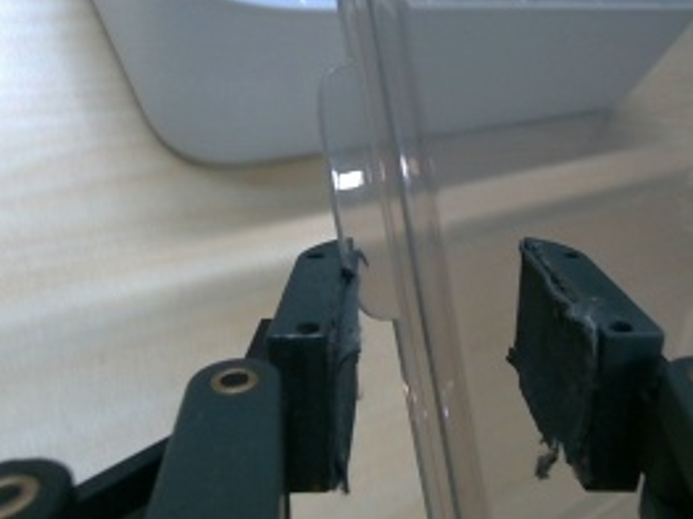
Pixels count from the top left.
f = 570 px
<question>is point (30,3) behind point (299,367) depth-wise
Reply YES or NO.</question>
<answer>YES</answer>
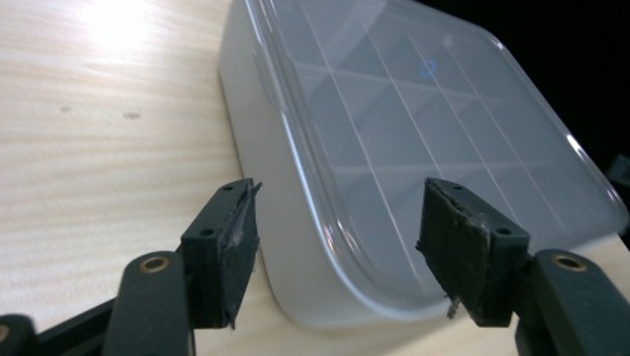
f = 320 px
<question>is point (103,264) behind point (370,309) depth-wise
Reply YES or NO.</question>
<answer>YES</answer>
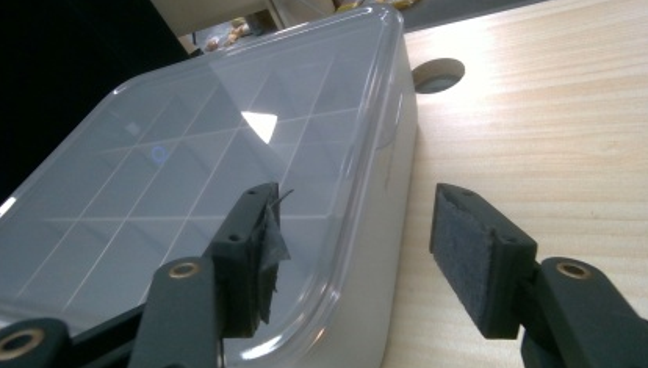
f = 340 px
<question>is point (423,110) behind point (556,210) depth-wise
Reply YES or NO.</question>
<answer>YES</answer>
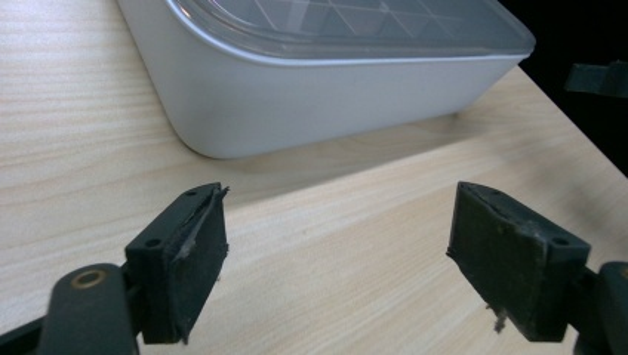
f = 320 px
<question>is point (520,93) behind point (242,266) depth-wise
Reply YES or NO.</question>
<answer>YES</answer>
